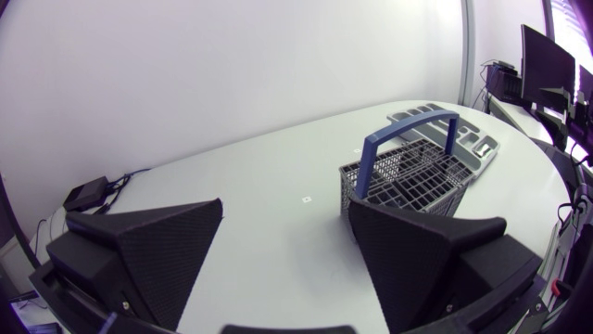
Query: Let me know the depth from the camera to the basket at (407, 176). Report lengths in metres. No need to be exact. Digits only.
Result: 0.29
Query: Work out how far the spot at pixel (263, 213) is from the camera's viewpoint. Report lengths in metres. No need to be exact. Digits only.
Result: 0.44
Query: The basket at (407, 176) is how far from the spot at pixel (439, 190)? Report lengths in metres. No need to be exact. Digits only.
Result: 0.06
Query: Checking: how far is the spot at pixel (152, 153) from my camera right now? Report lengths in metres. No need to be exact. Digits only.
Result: 0.66
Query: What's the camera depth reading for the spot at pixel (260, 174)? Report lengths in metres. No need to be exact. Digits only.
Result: 0.56
